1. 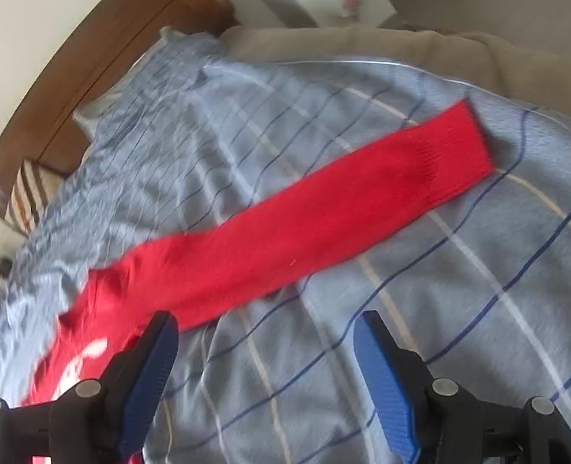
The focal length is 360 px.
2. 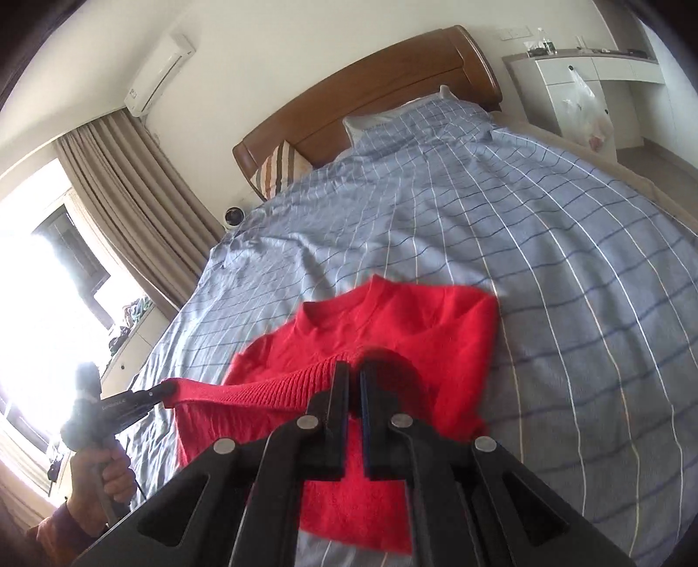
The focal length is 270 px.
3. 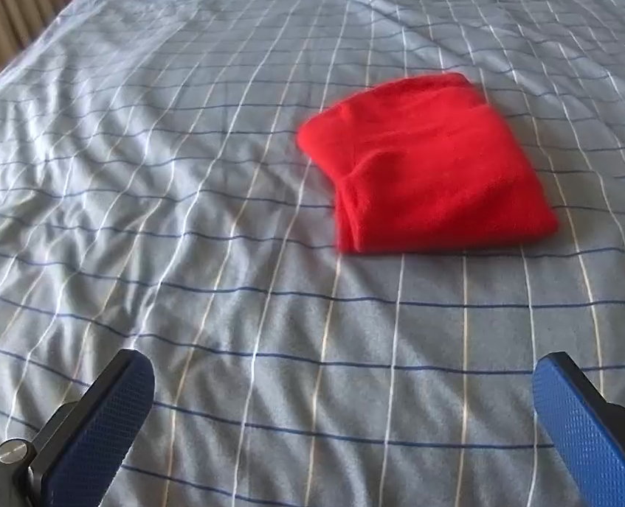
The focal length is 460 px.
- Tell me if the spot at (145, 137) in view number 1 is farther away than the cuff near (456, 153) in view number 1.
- yes
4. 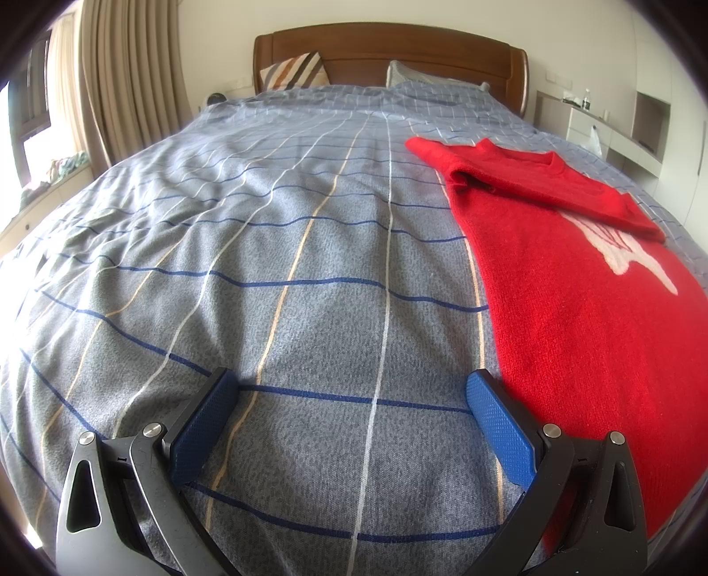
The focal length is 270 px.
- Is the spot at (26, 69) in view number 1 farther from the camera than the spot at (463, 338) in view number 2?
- yes
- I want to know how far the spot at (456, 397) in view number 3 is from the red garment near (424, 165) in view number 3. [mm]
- approx. 191 millimetres
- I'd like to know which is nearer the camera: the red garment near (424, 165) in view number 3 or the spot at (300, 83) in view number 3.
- the red garment near (424, 165) in view number 3
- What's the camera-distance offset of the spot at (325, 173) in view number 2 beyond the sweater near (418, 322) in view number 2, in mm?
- approx. 933 millimetres
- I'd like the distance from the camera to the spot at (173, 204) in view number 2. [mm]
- approx. 1928 millimetres
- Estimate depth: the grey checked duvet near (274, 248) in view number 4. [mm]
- approx. 148 millimetres
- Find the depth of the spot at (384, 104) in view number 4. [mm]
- approx. 909 millimetres
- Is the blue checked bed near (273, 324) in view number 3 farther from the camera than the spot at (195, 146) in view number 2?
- no
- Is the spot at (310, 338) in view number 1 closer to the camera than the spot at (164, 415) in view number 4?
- no
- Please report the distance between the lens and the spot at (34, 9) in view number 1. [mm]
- approx. 1265 millimetres
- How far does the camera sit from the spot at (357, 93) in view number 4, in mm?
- approx. 1023 millimetres
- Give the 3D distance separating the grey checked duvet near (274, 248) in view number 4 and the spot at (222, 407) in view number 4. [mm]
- approx. 93 millimetres
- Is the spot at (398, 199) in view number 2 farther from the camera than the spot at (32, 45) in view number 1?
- no
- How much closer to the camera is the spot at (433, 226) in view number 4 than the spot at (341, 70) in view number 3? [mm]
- 389 millimetres
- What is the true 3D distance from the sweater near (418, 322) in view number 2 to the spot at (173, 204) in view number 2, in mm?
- approx. 2519 millimetres
